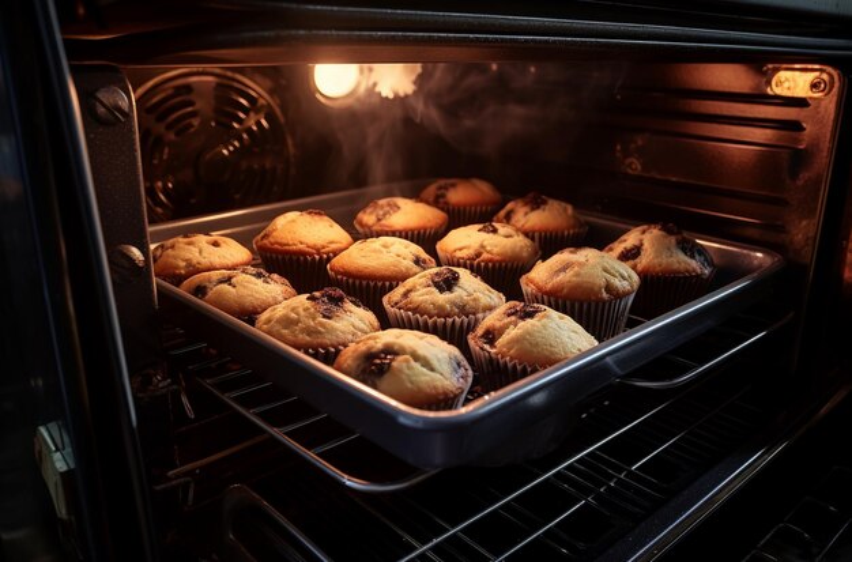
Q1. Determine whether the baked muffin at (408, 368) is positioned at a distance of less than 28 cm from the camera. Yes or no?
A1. No.

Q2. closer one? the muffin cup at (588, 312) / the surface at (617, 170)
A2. The muffin cup at (588, 312).

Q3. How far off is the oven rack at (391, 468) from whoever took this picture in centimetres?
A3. 68.3 cm.

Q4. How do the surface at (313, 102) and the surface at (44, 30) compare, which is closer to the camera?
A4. The surface at (44, 30).

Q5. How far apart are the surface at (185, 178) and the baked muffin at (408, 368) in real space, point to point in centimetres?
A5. 27.8 cm.

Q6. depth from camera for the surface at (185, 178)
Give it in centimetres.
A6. 79.5 cm.

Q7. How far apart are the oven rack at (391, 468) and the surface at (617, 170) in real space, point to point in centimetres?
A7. 31.9 cm.

